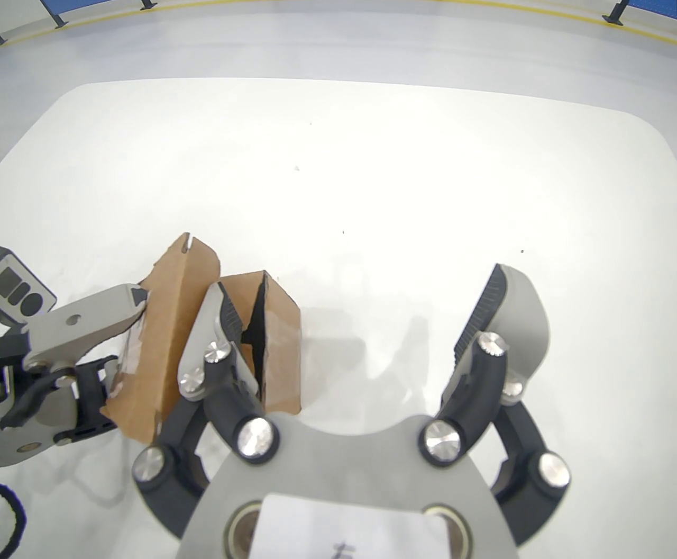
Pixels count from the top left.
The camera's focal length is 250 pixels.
> which is nearer, the white label located at (x=342, y=529) or point (x=597, y=261)
[a] the white label located at (x=342, y=529)
[b] point (x=597, y=261)
[a]
> what is distance of point (x=455, y=320) to the camera
[a] 21.6 cm
[b] 5.8 cm
[c] 3.0 cm
[d] 11.2 cm
[a]
> Estimate the true distance between point (x=339, y=369) and the white label located at (x=342, y=529).
[a] 16.1 cm
[b] 24.9 cm
[a]
> Next, the distance between point (x=93, y=236) and point (x=484, y=269).
[a] 41.8 cm
[b] 127.6 cm
[c] 73.1 cm
[d] 23.9 cm
[a]
